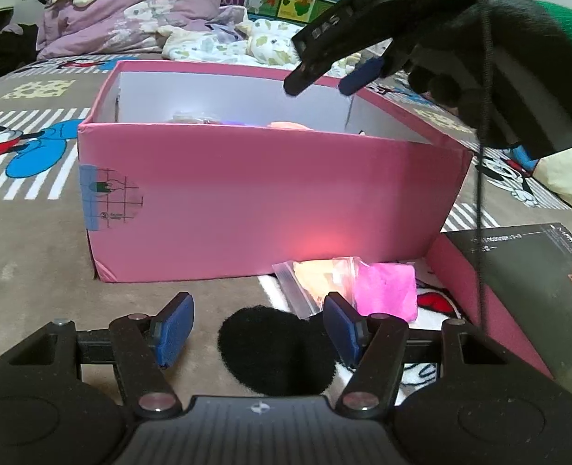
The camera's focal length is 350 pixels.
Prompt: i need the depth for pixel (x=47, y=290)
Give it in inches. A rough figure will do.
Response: 7 inches

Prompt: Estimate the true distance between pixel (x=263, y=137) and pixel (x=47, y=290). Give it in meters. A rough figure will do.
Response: 0.16 meters

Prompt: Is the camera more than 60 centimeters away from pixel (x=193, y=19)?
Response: yes

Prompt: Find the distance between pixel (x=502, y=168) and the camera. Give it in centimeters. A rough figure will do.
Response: 63 centimeters

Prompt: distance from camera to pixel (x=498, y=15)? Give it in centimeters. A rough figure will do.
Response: 12 centimeters

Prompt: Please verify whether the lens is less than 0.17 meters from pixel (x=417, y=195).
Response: no

